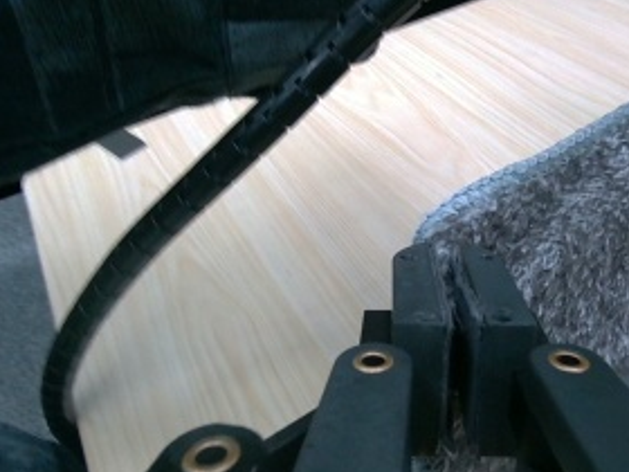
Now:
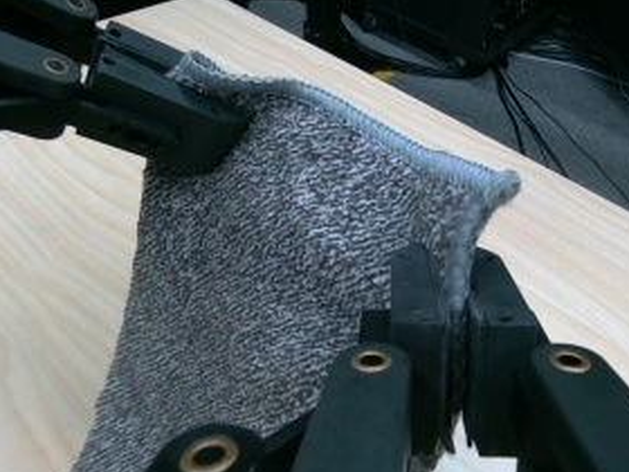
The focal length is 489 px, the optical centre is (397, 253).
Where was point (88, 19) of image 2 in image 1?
moved
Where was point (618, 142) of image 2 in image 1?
out of view
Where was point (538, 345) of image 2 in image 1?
on the gripper
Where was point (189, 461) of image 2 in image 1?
on the gripper
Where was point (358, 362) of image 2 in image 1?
on the gripper
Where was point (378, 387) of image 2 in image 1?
on the gripper
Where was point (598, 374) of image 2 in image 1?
on the gripper
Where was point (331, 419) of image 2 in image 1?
on the gripper
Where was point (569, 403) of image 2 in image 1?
on the gripper
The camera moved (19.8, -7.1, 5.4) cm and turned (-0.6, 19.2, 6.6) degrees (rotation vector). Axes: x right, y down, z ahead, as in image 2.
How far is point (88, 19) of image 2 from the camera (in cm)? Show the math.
Same point in image 1: it moved, so can't triangulate
Estimated depth ≈ 12.7 cm
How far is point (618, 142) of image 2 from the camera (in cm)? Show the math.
Same point in image 1: out of view, so can't triangulate
Estimated depth ≈ 160.0 cm
